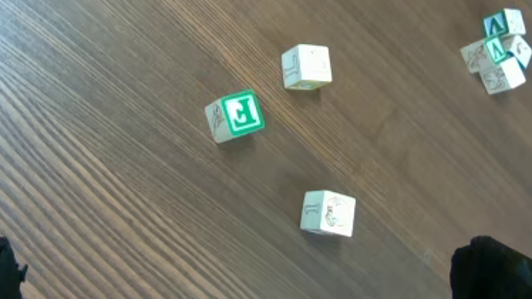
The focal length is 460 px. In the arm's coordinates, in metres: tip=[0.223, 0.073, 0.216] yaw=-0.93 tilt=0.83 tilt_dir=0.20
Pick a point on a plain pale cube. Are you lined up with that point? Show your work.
Plain pale cube: pixel (329, 208)
Spot straight below the gripper: (86, 237)
Error right in the picture ≈ 0.170 m
Error up in the picture ≈ 0.022 m
Picture right, in the arm's axes = (cos(yaw), sin(yaw)) = (cos(-0.93), sin(-0.93)) = (0.598, -0.802)
Picture up, in the arm's axes = (-sin(yaw), cos(yaw)) = (0.802, 0.598)
Move = error right × picture right + error up × picture up = 0.170 × (0.598, -0.802) + 0.022 × (0.802, 0.598) = (0.119, -0.123) m
Target = tip + move = (0.223, 0.073) + (0.119, -0.123) = (0.342, -0.050) m
Distance to move = √(0.119² + (-0.123)²) = 0.171 m
Lined up (within 0.02 m)? 0.171 ≥ 0.02, so no
